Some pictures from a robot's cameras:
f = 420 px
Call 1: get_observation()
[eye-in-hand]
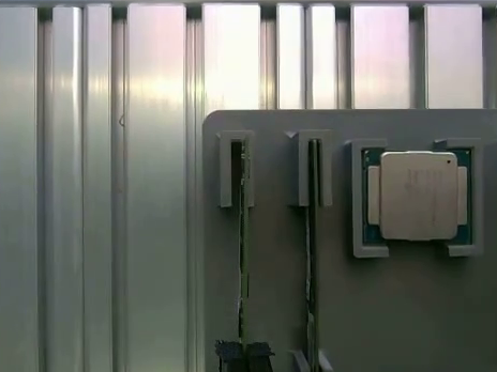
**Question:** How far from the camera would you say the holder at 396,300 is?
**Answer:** ~21.8cm

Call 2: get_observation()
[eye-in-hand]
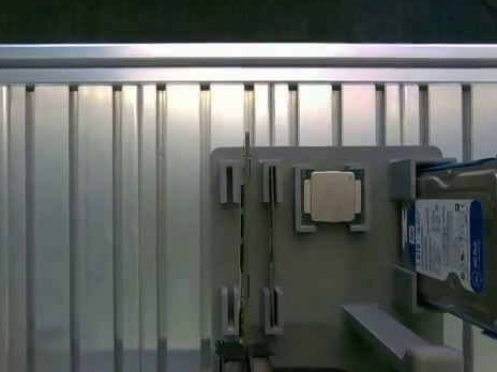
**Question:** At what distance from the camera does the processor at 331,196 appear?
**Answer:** ~36.5cm

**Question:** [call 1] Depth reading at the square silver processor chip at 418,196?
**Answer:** ~20.7cm

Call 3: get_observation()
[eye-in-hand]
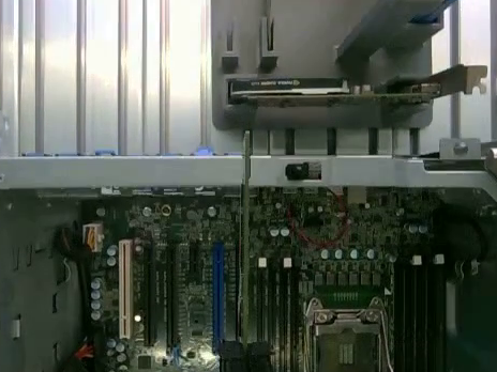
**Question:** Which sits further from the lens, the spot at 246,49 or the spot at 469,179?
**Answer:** the spot at 246,49

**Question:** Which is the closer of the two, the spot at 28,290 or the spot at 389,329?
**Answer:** the spot at 28,290

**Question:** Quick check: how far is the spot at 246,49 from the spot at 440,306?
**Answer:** ~29.5cm

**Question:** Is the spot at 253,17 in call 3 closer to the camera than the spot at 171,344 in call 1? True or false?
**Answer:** false

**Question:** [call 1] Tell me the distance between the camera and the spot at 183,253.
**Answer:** ~22.0cm

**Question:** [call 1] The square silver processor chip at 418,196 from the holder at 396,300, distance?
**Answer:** ~5.5cm

